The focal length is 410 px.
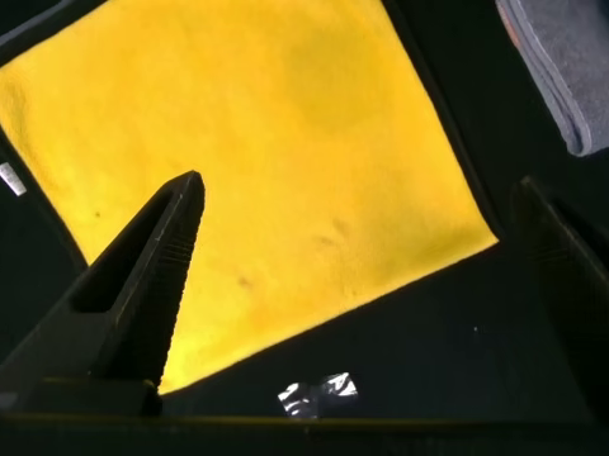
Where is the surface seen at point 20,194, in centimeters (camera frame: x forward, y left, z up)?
(31.0, 21.2, 2.5)

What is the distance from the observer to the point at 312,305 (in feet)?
0.993

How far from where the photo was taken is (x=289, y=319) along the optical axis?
30.5 centimetres

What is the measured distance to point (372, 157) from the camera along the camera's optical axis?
0.287 meters

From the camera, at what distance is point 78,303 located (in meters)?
0.080

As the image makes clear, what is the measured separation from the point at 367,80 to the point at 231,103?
0.315ft

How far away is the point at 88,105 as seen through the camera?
0.297m

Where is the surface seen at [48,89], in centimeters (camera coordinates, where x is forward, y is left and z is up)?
(29.6, 18.3, 10.0)

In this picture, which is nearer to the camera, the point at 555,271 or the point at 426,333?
the point at 555,271

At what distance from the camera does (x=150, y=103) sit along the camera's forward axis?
0.294 m

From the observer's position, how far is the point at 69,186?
0.307 metres

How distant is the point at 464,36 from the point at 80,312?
28.6 cm

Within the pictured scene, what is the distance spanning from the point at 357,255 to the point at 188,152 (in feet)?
0.466

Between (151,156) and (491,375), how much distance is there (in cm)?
29.8

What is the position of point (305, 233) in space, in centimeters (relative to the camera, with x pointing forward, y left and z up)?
(29.7, -0.1, -0.4)

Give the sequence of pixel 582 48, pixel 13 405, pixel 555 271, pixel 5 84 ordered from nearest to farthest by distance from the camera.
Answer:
pixel 13 405, pixel 555 271, pixel 582 48, pixel 5 84

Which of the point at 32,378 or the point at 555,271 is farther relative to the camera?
the point at 555,271

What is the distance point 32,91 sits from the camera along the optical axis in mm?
297

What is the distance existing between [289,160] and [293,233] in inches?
2.07

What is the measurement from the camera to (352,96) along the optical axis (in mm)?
283

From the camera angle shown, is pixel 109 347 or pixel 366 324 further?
pixel 366 324

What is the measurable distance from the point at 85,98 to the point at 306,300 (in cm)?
21.6

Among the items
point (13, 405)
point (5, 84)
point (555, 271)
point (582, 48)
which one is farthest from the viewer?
point (5, 84)
